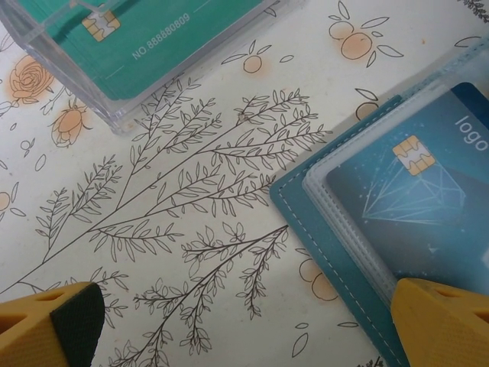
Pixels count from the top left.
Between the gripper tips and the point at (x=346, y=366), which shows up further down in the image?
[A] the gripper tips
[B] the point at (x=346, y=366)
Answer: [B]
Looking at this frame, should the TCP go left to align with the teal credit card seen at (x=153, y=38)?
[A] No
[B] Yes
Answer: [B]
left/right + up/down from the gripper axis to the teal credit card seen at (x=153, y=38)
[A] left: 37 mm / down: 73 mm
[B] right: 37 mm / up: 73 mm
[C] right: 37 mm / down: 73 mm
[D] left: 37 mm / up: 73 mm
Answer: [D]
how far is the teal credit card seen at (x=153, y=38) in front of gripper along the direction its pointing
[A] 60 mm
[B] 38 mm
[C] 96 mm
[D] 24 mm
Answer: [A]
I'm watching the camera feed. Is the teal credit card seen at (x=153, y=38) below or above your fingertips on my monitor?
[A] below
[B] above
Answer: [B]
